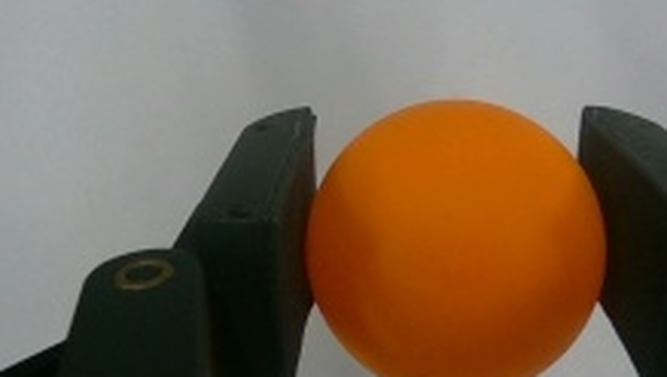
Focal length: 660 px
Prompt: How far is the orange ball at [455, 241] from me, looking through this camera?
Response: 8.7 cm.

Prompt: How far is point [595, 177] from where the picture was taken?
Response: 9.9 cm.

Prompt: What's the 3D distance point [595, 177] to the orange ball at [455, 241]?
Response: 2.9 cm.

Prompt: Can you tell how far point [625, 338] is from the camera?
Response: 8.8 cm.

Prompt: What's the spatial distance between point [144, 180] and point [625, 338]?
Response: 19.5 cm.

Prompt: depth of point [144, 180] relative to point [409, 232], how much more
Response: 16.0 cm.

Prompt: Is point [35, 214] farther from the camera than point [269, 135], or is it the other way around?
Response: Point [35, 214].

